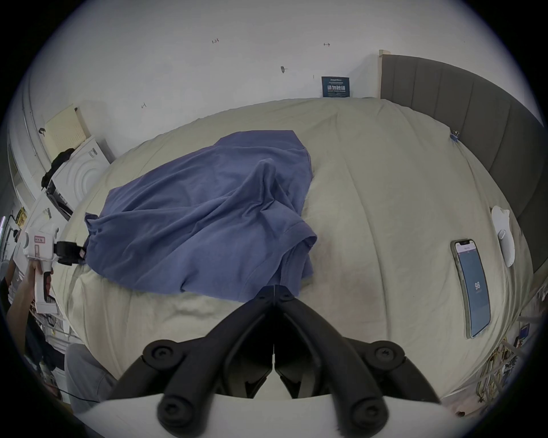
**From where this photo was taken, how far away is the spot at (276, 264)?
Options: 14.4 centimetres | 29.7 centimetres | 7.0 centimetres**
14.4 centimetres

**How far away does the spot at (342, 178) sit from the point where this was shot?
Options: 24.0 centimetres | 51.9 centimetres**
24.0 centimetres

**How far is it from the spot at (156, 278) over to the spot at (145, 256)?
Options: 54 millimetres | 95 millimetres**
54 millimetres

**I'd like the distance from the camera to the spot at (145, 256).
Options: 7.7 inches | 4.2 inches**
7.7 inches

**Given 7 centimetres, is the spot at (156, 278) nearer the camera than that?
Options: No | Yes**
No

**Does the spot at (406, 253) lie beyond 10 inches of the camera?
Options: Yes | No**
No

